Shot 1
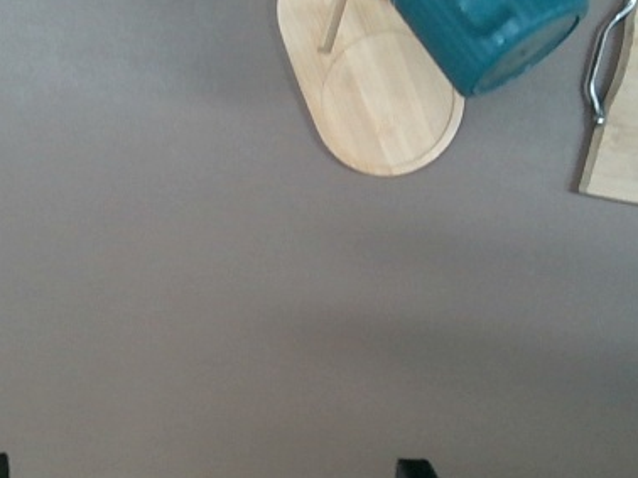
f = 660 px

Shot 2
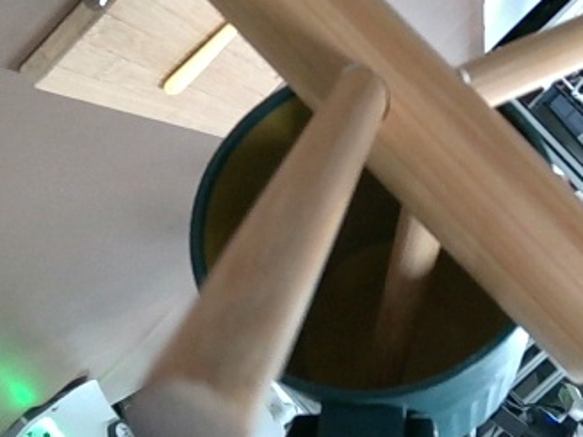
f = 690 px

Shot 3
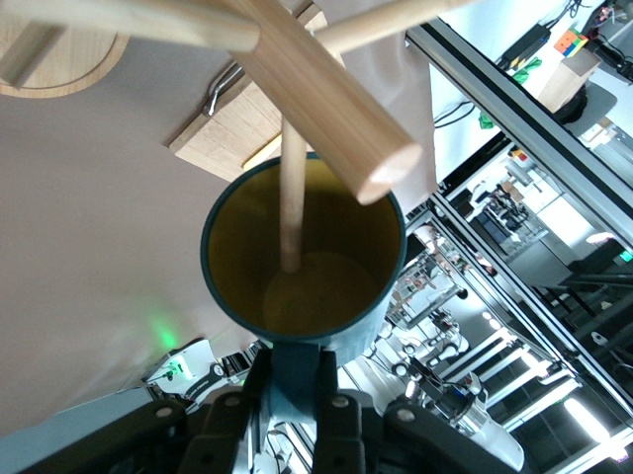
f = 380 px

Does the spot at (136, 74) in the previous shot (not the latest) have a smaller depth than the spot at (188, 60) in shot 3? no
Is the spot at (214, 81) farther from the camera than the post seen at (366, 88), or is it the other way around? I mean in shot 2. the spot at (214, 81)
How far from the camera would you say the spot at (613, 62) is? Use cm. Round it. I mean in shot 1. 63 cm
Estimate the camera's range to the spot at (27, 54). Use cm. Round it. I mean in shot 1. 57 cm
